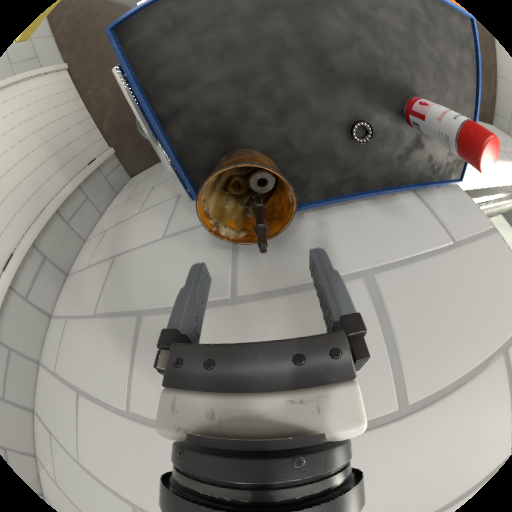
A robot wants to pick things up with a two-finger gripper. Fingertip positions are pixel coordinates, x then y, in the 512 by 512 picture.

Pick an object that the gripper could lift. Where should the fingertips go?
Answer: [[465, 168], [482, 119]]

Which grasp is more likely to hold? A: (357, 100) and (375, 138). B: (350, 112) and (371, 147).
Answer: B

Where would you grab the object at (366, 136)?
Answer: [[352, 145], [368, 116]]

